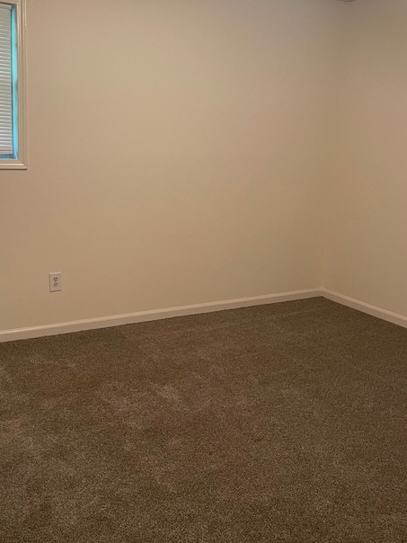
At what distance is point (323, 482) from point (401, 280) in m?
2.41

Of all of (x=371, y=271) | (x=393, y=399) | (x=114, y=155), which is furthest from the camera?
(x=371, y=271)

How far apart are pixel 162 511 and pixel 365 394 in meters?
1.50

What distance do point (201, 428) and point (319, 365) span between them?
1103mm

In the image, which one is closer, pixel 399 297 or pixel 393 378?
pixel 393 378

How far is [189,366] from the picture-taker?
3.37 meters

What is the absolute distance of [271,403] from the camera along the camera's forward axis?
2.96 m

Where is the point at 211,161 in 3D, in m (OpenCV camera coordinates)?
(0.06, -0.85, 4.19)

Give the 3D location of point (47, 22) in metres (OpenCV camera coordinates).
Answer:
(-0.98, -1.56, 3.33)

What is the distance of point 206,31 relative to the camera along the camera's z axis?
12.9ft

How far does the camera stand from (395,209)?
4323 mm

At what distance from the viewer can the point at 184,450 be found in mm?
2474

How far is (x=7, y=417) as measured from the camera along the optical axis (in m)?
2.68

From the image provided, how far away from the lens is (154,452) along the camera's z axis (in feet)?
8.03

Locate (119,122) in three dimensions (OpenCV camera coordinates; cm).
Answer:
(-58, -103, 372)

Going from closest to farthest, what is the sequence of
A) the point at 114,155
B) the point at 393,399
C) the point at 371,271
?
1. the point at 393,399
2. the point at 114,155
3. the point at 371,271

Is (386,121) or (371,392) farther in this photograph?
(386,121)

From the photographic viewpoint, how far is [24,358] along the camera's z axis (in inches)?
132

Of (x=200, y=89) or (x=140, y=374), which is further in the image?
(x=200, y=89)

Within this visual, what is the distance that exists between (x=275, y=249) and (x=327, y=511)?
2773 millimetres

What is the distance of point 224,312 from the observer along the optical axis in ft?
14.6

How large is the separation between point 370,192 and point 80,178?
2.36 meters

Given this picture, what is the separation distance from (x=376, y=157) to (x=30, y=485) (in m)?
3.52
